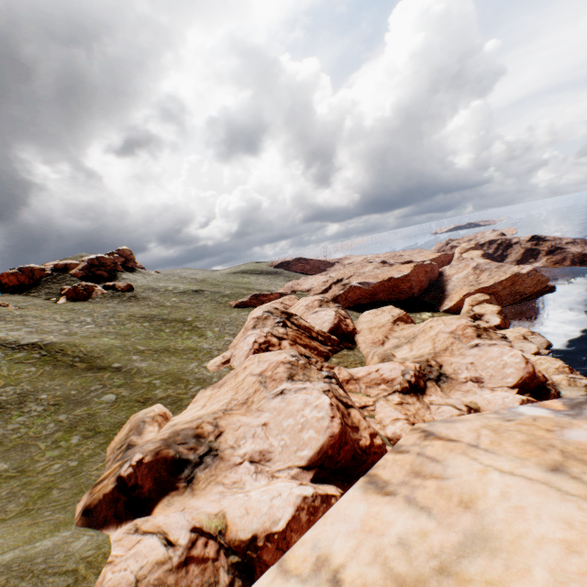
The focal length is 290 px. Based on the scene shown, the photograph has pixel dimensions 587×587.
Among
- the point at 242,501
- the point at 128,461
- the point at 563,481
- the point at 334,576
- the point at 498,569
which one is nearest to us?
the point at 498,569

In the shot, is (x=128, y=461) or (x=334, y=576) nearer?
(x=334, y=576)

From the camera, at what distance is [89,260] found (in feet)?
227

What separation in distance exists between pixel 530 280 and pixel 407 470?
80.0 meters

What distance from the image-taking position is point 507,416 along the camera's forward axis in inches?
174

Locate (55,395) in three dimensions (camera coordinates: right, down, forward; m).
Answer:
(-22.14, 9.51, 27.30)

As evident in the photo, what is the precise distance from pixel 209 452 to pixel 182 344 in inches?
1018

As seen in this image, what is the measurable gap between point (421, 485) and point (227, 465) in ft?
61.0

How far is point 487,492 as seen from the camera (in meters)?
2.73

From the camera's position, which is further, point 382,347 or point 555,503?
point 382,347

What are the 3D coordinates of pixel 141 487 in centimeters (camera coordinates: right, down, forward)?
(-872, 1114, 1686)

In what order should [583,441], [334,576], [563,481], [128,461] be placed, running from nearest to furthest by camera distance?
[334,576] < [563,481] < [583,441] < [128,461]

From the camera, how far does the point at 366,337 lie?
4794 centimetres

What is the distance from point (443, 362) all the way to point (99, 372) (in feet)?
131

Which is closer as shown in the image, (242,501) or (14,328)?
(242,501)

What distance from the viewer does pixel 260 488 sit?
53.9 ft

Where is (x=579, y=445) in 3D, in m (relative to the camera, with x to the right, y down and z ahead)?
(3.20, 1.70, 3.29)

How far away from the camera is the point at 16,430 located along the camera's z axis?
22.8m

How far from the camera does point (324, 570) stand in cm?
259

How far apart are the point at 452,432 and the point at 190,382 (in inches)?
1277

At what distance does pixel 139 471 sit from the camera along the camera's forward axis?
1700 centimetres

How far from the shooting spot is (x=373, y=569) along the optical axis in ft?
7.92

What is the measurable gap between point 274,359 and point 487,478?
2590 cm
